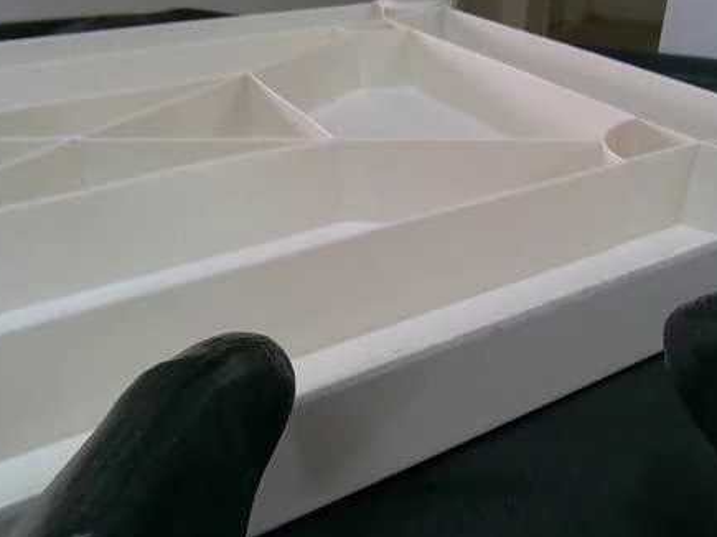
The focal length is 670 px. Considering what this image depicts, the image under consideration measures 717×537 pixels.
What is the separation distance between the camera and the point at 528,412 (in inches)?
5.84

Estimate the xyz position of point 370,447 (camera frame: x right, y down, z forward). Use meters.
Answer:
(0.002, 0.034, 0.126)

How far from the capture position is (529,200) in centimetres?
17.1

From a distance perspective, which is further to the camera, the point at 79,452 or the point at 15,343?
the point at 15,343

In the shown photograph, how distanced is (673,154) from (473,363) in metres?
0.109

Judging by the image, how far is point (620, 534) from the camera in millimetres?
120

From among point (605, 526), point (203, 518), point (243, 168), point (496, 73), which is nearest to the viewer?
point (203, 518)

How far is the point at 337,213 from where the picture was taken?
212 mm

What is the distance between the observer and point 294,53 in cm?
32.2

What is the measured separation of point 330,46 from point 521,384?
239mm

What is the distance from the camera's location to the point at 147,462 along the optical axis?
0.218 feet

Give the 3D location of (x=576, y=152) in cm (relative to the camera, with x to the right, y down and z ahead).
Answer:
(7.0, -3.7, 21.0)

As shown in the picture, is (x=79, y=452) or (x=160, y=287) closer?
(x=79, y=452)

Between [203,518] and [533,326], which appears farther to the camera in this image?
[533,326]

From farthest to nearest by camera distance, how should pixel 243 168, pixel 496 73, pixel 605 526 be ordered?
pixel 496 73, pixel 243 168, pixel 605 526

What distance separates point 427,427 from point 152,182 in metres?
0.103

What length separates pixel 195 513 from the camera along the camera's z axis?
6.9 centimetres

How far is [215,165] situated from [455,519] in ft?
0.386

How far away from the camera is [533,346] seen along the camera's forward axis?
132mm

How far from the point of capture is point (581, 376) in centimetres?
14.5

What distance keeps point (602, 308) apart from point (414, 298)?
46 mm

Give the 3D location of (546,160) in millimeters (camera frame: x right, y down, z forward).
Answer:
(60, -34, 209)
